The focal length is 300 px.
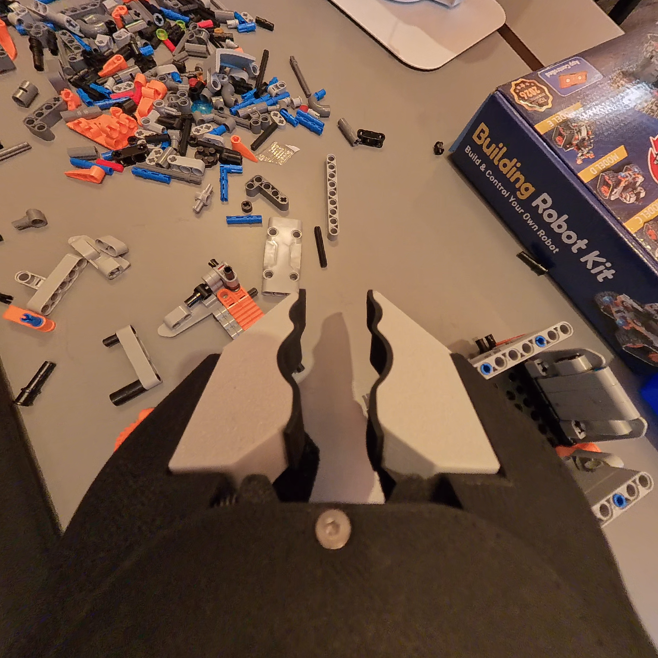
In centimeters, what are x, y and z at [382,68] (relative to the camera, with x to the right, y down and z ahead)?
(5.1, -24.4, 27.4)

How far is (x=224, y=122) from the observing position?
22.4cm

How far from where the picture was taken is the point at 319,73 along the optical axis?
0.261m

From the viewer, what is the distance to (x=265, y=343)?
0.321ft

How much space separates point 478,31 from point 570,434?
398 mm

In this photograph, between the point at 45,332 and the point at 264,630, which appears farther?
the point at 45,332

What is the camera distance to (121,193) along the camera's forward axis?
8.10 inches

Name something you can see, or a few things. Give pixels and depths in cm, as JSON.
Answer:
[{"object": "small grey-and-orange assembly", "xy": [219, 304], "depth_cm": 19.1}, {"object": "blue kit box", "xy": [583, 200], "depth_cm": 18.6}, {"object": "grey motor assembly", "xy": [560, 386], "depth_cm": 15.2}]

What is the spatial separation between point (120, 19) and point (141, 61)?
0.044 metres

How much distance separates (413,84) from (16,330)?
14.08 inches

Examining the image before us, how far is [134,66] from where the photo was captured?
22.6cm

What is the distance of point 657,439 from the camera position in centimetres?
20.8

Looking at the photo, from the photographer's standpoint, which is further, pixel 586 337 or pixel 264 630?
pixel 586 337

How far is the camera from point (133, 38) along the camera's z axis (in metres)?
0.234

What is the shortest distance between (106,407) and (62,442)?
0.025m

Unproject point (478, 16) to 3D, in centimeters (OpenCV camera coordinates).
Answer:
(16.1, -33.5, 30.9)

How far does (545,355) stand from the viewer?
0.156m

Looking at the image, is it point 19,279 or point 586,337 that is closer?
point 19,279
